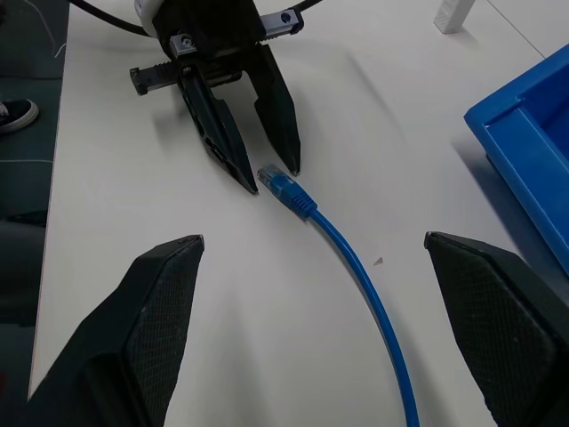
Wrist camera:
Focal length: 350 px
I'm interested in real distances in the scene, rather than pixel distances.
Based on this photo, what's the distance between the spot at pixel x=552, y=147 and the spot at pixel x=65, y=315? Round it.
About 0.27 metres.
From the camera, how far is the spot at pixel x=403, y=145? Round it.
About 0.24 metres.
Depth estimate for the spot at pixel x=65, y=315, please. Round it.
About 0.17 metres.
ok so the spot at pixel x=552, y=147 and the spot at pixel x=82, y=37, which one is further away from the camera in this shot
The spot at pixel x=82, y=37.
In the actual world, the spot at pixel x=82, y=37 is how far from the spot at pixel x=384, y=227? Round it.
About 0.26 metres.
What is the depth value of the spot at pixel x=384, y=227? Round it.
About 0.21 metres.
